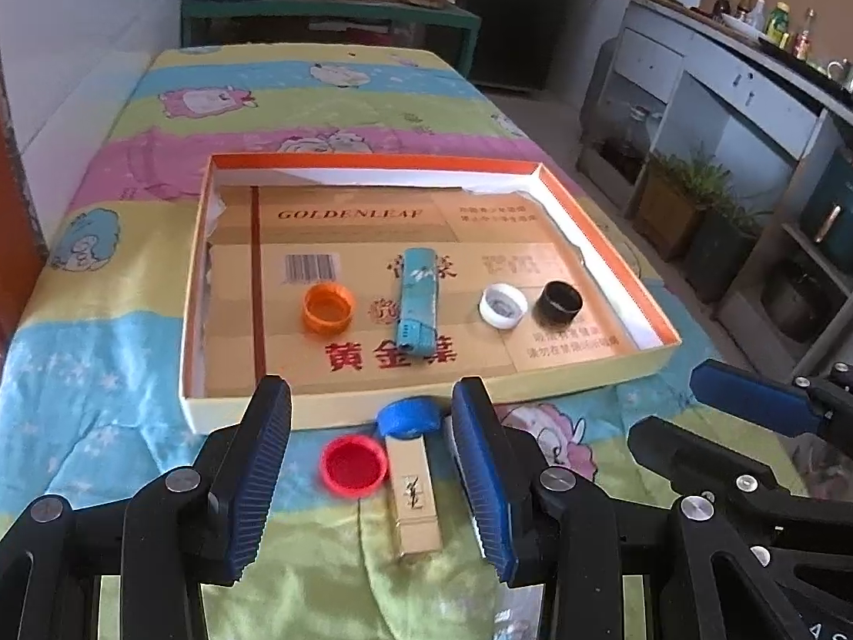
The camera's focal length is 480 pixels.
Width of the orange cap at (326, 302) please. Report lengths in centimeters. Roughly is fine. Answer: Close to 3 centimeters.
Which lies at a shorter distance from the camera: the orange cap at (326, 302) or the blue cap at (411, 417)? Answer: Pretty sure it's the blue cap.
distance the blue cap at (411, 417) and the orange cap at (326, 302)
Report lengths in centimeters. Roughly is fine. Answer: roughly 10 centimeters
